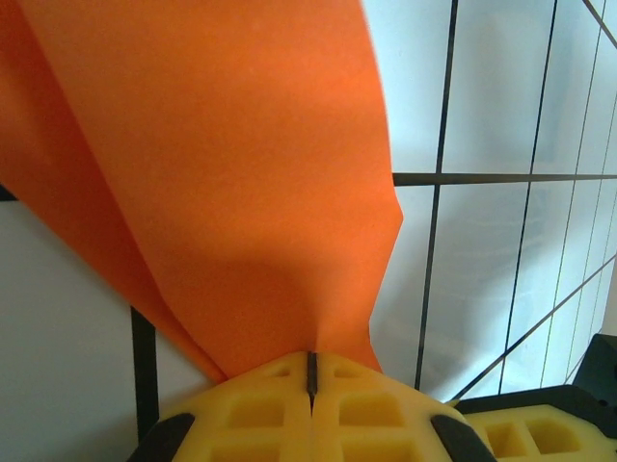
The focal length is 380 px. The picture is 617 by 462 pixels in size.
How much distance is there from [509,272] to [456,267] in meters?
0.067

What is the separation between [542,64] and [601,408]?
0.512ft

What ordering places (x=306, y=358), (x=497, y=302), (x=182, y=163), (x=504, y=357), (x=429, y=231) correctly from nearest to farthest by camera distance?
(x=182, y=163)
(x=306, y=358)
(x=429, y=231)
(x=497, y=302)
(x=504, y=357)

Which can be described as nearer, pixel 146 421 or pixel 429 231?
pixel 146 421

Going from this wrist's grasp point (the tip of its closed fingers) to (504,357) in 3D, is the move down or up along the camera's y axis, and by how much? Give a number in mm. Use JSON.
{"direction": "down", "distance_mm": 38}

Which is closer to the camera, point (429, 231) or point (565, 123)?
point (429, 231)

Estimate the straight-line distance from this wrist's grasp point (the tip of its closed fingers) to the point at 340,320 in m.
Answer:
0.014

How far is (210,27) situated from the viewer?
0.061 meters

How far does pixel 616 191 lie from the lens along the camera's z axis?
402mm

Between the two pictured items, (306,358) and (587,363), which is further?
(587,363)

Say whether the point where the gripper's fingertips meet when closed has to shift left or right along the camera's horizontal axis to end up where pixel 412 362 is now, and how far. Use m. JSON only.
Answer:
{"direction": "right", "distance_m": 0.037}

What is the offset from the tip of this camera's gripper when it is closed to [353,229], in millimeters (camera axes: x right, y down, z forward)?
(10, -35, 0)

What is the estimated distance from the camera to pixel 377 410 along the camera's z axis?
0.072 m

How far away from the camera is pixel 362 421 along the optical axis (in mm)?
73

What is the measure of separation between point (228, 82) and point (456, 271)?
12.2 cm

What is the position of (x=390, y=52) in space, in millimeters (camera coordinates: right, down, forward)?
(23, -48, 101)

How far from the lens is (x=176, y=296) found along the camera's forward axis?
67mm

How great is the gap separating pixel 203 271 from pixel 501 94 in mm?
146

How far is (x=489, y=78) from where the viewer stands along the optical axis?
145 mm

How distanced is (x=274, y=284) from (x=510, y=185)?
0.148 meters

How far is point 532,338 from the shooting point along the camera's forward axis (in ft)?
0.837

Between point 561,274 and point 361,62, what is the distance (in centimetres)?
28.0

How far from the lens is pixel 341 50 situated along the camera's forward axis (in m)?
0.081

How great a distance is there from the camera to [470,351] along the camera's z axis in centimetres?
17.8

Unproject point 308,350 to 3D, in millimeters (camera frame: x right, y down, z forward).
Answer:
(1, 28, 91)

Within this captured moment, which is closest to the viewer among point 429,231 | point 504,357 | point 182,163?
point 182,163

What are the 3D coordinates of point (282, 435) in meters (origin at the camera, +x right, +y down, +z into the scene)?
(-0.004, 0.031, 0.059)
